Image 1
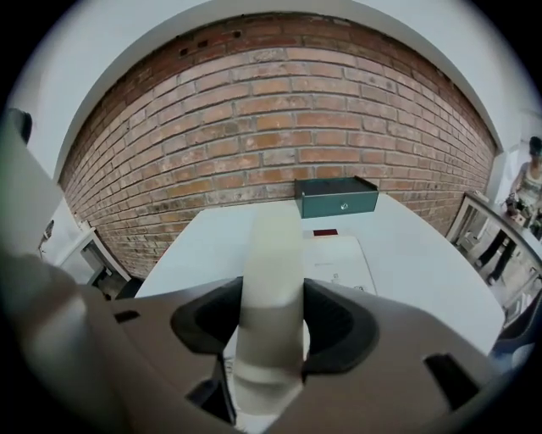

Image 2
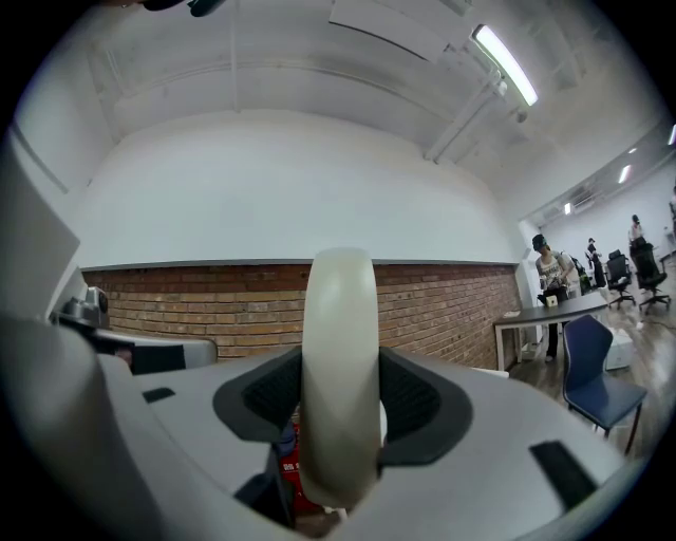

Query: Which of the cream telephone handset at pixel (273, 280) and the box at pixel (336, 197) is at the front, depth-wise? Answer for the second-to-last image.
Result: The cream telephone handset
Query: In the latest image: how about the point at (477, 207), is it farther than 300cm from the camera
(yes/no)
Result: No
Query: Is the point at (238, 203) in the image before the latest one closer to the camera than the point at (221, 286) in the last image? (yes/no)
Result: Yes
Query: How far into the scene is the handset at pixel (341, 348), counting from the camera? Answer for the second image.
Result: 9.6cm
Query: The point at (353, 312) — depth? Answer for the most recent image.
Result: 10.7cm
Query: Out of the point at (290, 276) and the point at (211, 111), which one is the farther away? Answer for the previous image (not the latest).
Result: The point at (211, 111)
